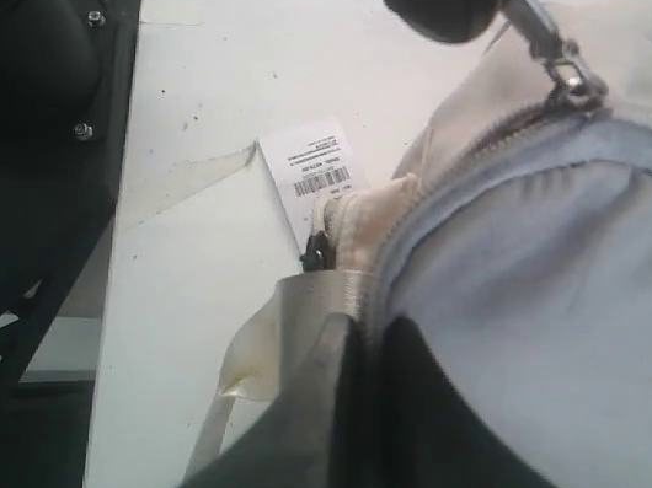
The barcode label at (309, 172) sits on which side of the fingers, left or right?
left

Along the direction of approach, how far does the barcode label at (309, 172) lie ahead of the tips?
21.4 cm

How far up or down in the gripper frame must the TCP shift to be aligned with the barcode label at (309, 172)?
down: 2.9 cm

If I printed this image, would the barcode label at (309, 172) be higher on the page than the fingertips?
yes

